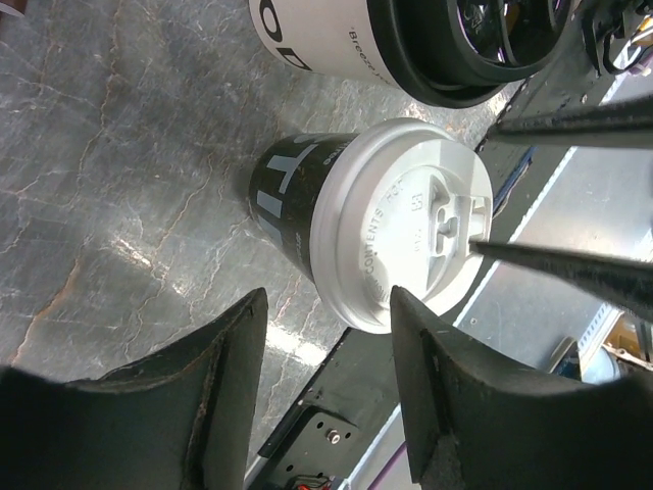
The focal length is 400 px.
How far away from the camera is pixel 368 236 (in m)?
0.141

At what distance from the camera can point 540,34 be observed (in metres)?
0.135

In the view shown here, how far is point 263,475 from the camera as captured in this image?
1.001ft

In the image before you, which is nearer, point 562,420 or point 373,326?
point 562,420

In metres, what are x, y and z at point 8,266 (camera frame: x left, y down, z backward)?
(0.141, 0.009, -0.172)

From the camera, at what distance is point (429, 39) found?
115 mm

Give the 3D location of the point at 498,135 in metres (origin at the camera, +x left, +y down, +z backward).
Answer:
(-0.056, -0.037, -0.133)

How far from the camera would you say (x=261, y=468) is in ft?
1.004

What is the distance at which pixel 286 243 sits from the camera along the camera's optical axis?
179mm

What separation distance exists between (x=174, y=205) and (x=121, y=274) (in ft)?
0.142

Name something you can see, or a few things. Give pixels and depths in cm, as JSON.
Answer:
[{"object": "white lid", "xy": [398, 235], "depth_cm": 15.3}]

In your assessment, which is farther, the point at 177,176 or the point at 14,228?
the point at 177,176

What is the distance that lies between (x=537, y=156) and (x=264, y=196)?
0.307m

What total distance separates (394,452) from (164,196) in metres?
0.353

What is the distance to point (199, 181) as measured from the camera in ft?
0.684

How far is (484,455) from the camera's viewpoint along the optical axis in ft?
0.200

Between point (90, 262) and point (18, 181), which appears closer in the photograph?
point (18, 181)

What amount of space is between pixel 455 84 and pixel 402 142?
0.026 m
